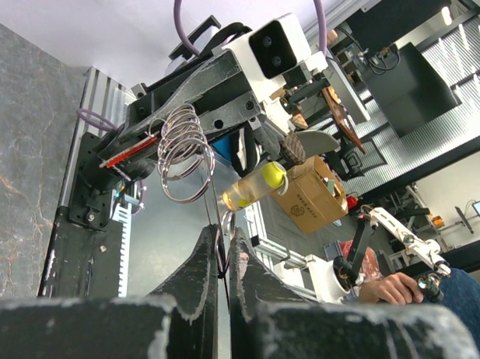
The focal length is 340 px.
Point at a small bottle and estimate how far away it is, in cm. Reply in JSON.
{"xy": [265, 179], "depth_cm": 84.0}
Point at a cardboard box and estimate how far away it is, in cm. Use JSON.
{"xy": [313, 207], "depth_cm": 306.9}
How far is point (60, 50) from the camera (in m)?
0.702
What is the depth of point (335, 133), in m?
3.661
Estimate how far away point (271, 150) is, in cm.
103.1
